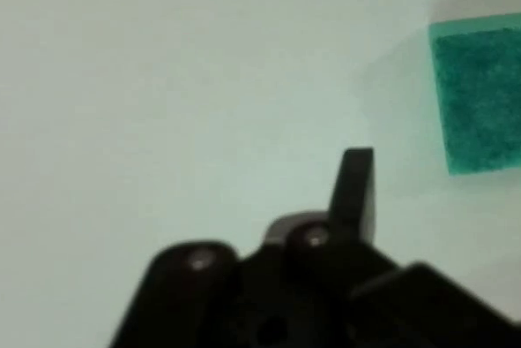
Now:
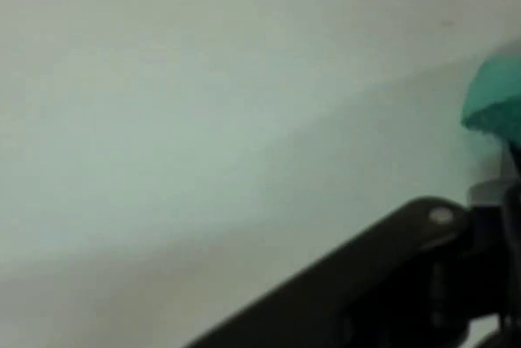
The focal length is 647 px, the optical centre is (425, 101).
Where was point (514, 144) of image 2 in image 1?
on the gripper
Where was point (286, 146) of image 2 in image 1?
out of view
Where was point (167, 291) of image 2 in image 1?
out of view
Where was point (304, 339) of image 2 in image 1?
on the gripper
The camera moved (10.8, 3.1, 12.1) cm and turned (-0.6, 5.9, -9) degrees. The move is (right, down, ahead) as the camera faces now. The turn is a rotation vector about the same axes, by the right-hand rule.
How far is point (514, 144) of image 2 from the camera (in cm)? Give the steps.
In image 1: it moves with the camera, so can't triangulate
Depth ≈ 15.2 cm
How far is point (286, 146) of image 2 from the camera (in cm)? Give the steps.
In image 1: out of view, so can't triangulate
Depth ≈ 17.9 cm
